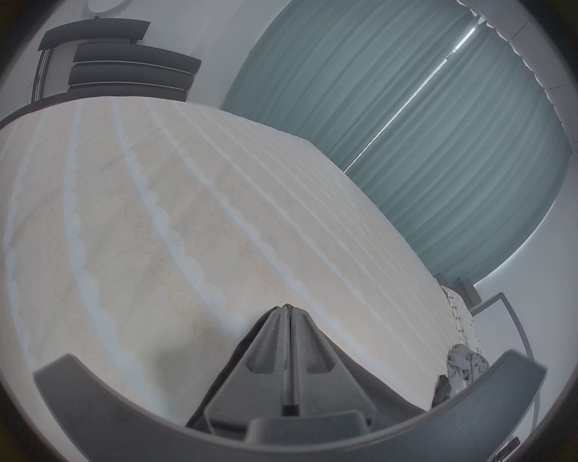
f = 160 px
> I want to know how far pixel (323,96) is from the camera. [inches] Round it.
Approximately 43 in.
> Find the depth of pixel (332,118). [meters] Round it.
I'd say 1.13 m.
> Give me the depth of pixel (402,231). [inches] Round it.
Pixel (402,231) sits about 47 in away.
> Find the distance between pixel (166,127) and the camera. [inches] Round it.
About 8 in.
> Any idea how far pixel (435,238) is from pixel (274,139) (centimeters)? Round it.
Straight line: 147 cm.
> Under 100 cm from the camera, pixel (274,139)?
yes
